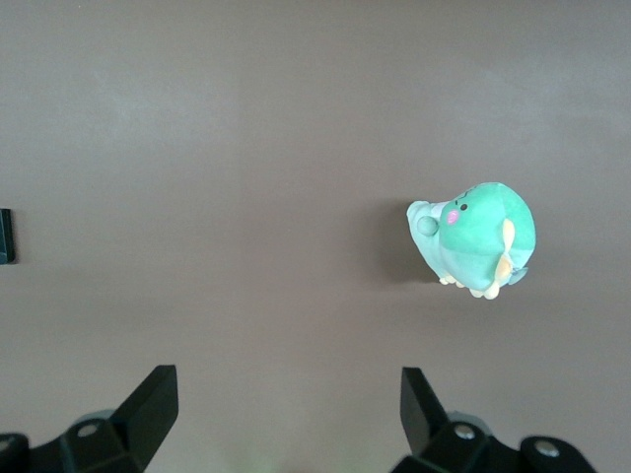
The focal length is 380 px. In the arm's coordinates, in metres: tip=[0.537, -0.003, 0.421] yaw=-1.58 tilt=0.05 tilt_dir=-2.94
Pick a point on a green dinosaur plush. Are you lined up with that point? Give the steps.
Green dinosaur plush: pixel (473, 239)
Where the gripper would land: (305, 232)
Gap right in the image: about 0.185 m
Gap up in the image: about 0.016 m
Image right, in the arm's axes = (cos(yaw), sin(yaw)) = (cos(-1.58), sin(-1.58)) = (-0.009, -1.000)
Image up, in the arm's axes = (-sin(yaw), cos(yaw)) = (1.000, -0.009)
Move = gap right * image right + gap up * image up = 0.185 * (-0.009, -1.000) + 0.016 * (1.000, -0.009) = (0.014, -0.185) m
New position = tip + move = (0.537, -0.003) + (0.014, -0.185) = (0.551, -0.188) m
Distance to move = sqrt(0.014^2 + (-0.185)^2) = 0.186 m
Lined up (within 0.02 m)? 0.186 >= 0.02, so no
